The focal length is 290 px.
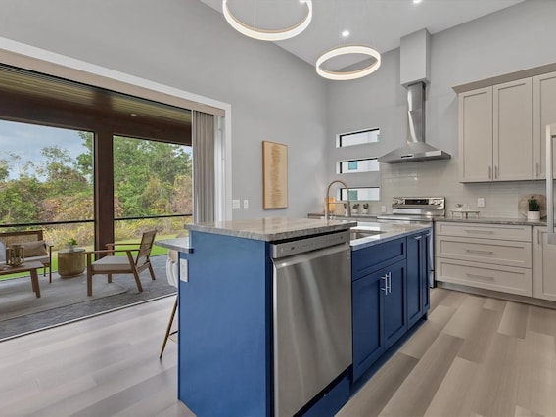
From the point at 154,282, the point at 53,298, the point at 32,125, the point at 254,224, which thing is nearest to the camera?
the point at 254,224

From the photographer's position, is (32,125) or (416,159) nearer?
(416,159)

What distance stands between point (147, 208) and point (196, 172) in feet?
13.4

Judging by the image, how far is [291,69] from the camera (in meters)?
4.67

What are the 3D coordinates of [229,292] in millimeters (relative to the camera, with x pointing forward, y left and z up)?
(1356, 224, -392)

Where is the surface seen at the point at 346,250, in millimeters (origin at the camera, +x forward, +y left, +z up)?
(1589, -385, -233)

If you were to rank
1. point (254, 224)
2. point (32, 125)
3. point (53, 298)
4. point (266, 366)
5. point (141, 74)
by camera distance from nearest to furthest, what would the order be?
point (266, 366)
point (254, 224)
point (141, 74)
point (53, 298)
point (32, 125)

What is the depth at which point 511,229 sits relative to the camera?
10.1ft

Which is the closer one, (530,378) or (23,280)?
(530,378)

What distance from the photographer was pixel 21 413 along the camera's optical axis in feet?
5.35

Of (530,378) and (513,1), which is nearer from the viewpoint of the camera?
(530,378)

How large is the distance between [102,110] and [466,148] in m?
5.80

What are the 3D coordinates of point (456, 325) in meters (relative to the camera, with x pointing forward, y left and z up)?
(2.56, -1.65, -1.07)

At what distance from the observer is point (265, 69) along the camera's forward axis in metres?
4.25

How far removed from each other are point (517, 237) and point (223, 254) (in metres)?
3.33

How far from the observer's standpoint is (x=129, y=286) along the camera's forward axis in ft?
13.3

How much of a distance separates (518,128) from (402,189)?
64.0 inches

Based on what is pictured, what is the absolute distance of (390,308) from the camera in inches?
79.6

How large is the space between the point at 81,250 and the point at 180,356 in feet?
12.7

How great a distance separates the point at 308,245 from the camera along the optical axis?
137 centimetres

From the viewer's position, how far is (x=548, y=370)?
1.83 metres

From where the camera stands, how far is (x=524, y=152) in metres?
3.18

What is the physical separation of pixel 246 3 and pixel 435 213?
3742 mm
